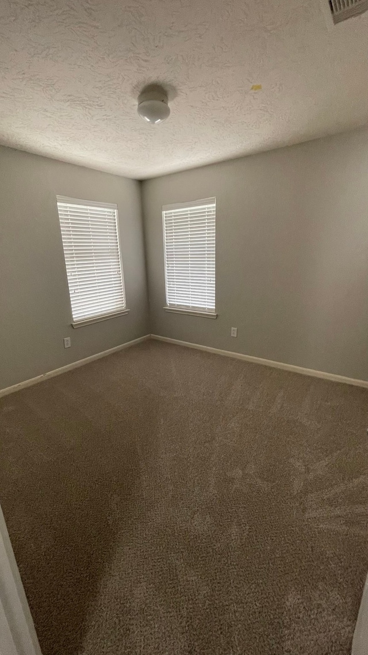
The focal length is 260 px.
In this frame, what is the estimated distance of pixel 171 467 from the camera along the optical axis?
177cm

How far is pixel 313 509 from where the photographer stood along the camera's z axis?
1455 millimetres

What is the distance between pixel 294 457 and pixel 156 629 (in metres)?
1.23

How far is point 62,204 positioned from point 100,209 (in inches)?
20.4

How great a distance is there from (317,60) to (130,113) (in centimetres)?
124

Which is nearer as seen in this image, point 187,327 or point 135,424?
point 135,424

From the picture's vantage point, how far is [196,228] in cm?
347

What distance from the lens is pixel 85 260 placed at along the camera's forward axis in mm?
3332

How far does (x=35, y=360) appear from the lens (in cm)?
296

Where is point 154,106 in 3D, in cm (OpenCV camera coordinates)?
(-19, -146, 173)

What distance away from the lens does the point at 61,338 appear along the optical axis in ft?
10.4

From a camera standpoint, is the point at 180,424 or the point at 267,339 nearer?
the point at 180,424

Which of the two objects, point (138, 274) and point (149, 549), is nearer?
point (149, 549)

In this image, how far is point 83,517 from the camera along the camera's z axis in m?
1.44

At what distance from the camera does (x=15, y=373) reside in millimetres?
2803

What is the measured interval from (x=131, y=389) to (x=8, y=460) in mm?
1188

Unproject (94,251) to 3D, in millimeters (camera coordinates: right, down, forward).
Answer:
(-1176, -995, 3404)

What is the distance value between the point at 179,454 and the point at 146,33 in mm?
2420

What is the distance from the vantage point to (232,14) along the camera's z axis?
3.83 feet

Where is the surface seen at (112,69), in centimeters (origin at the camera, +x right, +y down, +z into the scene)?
(-40, -146, 148)

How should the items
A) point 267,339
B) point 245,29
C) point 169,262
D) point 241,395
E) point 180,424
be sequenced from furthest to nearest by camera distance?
point 169,262, point 267,339, point 241,395, point 180,424, point 245,29

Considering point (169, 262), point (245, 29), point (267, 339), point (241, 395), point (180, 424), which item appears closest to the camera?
point (245, 29)

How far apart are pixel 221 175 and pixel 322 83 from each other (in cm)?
154
